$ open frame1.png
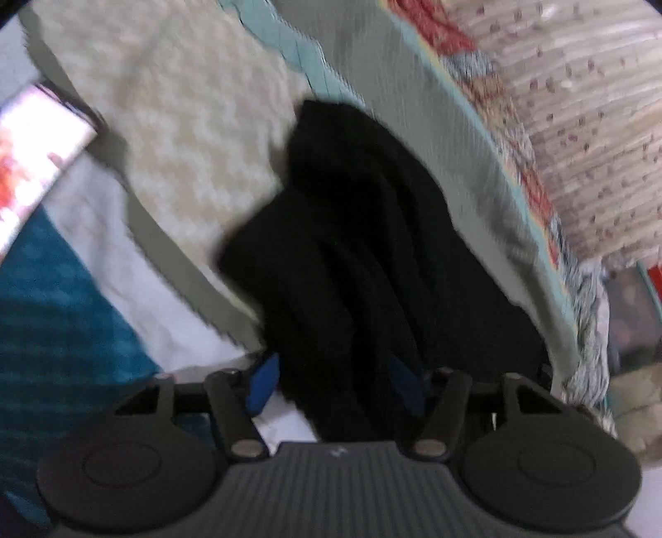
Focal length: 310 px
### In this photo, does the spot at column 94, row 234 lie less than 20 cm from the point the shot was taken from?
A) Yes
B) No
A)

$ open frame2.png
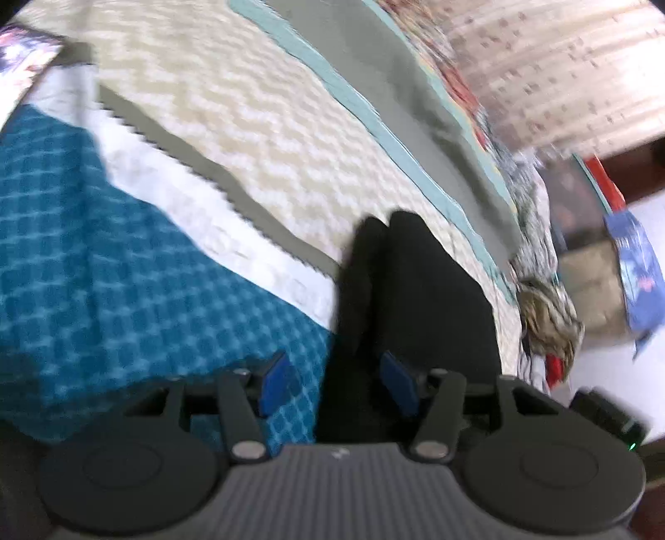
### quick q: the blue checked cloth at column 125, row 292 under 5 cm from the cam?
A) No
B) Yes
A)

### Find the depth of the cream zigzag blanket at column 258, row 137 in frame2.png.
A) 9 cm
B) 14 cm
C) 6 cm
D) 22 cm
D)

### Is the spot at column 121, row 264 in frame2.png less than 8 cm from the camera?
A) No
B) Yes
A)

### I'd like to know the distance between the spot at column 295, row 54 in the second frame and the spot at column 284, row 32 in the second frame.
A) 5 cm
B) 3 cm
A)

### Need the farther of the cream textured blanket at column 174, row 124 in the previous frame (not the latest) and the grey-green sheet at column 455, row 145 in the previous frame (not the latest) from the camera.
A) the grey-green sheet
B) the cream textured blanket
A)

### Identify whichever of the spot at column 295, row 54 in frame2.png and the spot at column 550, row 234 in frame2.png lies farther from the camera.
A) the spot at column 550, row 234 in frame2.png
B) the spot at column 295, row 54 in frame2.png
A)

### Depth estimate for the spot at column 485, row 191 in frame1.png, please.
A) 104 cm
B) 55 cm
B)

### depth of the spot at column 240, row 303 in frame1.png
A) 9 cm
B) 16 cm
B)

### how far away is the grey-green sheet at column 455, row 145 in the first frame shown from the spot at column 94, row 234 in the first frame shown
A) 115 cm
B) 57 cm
B)

